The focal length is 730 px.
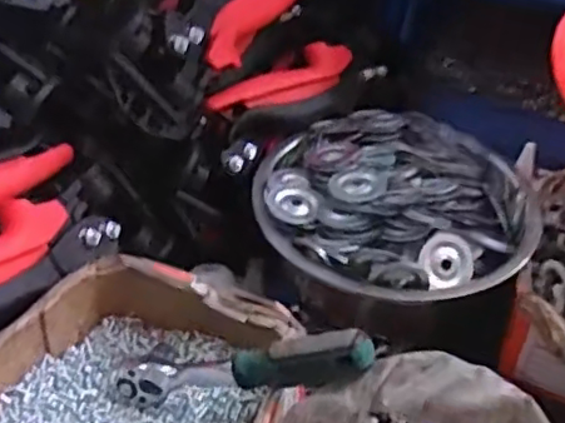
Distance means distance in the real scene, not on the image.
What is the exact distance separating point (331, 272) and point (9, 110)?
0.664 feet

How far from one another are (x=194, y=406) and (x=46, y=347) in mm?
90

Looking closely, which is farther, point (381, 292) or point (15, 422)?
point (381, 292)

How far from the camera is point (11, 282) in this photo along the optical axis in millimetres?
404

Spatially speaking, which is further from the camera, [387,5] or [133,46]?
[387,5]

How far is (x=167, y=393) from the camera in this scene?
394mm

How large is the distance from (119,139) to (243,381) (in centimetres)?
19.9

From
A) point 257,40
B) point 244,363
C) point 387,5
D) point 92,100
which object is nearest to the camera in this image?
point 244,363

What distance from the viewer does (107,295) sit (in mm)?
442

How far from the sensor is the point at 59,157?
45.2 centimetres

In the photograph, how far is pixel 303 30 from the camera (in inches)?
23.55

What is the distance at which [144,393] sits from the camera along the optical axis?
1.289 feet

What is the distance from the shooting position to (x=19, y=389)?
0.393 m

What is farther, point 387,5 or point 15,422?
point 387,5

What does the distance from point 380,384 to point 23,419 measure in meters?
0.183

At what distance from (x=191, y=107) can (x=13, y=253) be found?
146mm

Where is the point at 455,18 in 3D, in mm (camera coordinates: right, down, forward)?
(159, -178, 660)

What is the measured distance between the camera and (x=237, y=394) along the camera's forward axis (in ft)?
1.318

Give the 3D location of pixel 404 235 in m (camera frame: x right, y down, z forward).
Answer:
(0.073, 0.015, 0.434)

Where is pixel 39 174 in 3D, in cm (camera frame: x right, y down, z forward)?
(-14.4, -2.2, 44.4)

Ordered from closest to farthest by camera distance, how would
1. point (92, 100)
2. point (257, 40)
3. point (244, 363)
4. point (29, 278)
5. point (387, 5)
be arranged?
point (244, 363), point (29, 278), point (92, 100), point (257, 40), point (387, 5)

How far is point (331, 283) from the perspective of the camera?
0.425m

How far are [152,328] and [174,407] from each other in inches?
2.78
